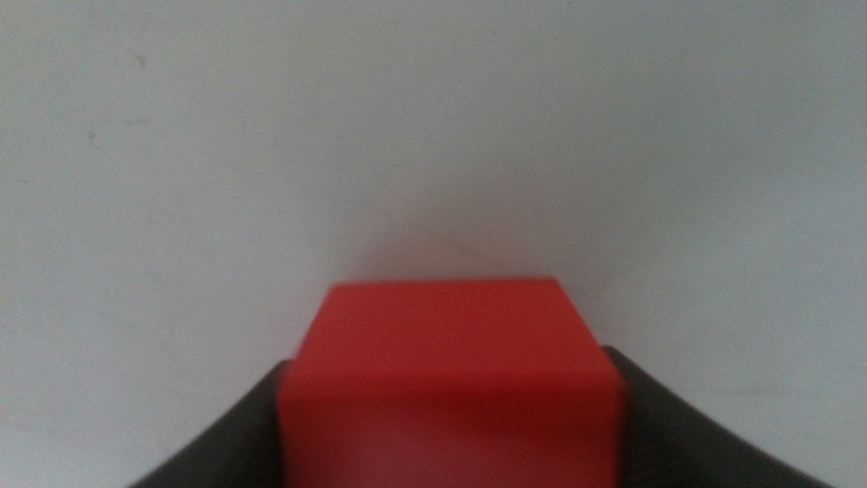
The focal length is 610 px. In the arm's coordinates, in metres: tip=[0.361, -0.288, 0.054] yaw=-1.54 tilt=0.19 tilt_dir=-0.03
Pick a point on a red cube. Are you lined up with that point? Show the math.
Red cube: pixel (451, 380)
Where the gripper would land: (459, 394)
Error right in the picture ≈ -0.002 m
Error up in the picture ≈ 0.011 m
Picture right, in the arm's axes = (cos(yaw), sin(yaw)) = (cos(-1.54), sin(-1.54)) = (0.031, -1.000)
Picture up, in the arm's axes = (-sin(yaw), cos(yaw)) = (1.000, 0.031)
Move = error right * picture right + error up * picture up = -0.002 * (0.031, -1.000) + 0.011 * (1.000, 0.031) = (0.011, 0.002) m
New position = tip + move = (0.361, -0.288) + (0.011, 0.002) = (0.372, -0.286) m
Length of the move = sqrt(0.011^2 + 0.002^2) = 0.011 m
Lined up (within 0.02 m)? 0.011 < 0.02, so yes
